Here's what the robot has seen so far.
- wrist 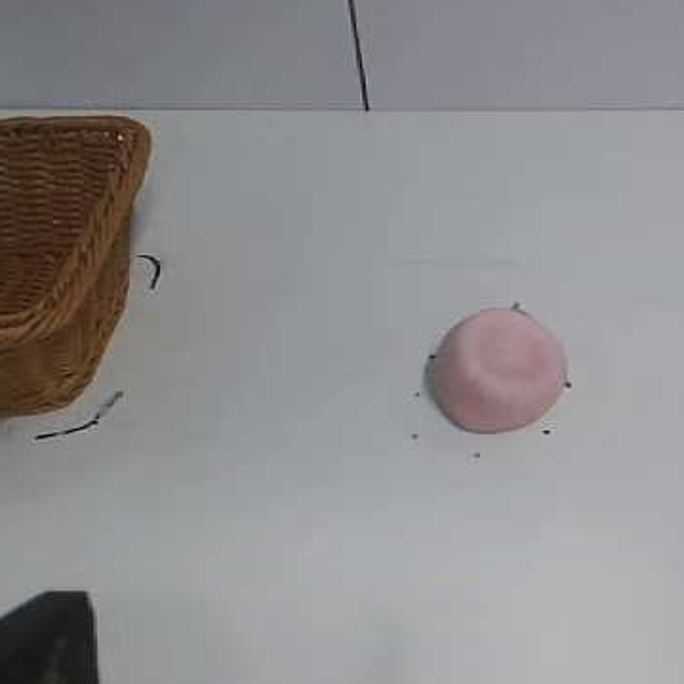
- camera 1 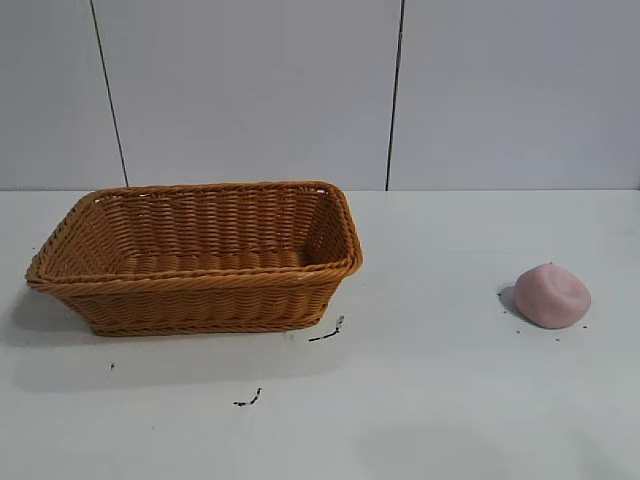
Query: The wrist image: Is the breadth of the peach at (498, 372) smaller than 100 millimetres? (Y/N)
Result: Y
